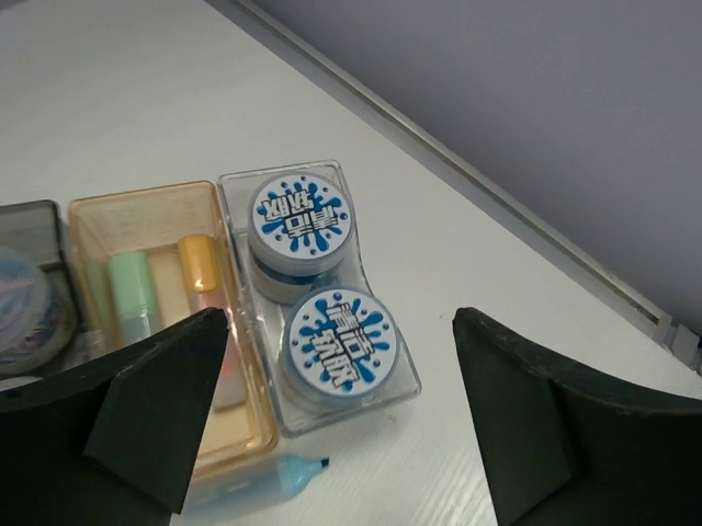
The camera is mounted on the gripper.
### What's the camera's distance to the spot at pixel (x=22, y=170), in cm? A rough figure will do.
31

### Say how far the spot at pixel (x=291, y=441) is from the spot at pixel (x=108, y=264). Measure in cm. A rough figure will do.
16

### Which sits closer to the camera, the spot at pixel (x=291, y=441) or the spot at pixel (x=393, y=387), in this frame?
spot at pixel (x=393, y=387)

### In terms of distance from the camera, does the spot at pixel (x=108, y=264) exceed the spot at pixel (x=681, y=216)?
Nope

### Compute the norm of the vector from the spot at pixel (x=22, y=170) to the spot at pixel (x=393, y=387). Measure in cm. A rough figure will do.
31

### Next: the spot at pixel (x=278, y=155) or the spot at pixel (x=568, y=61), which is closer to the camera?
spot at pixel (x=568, y=61)

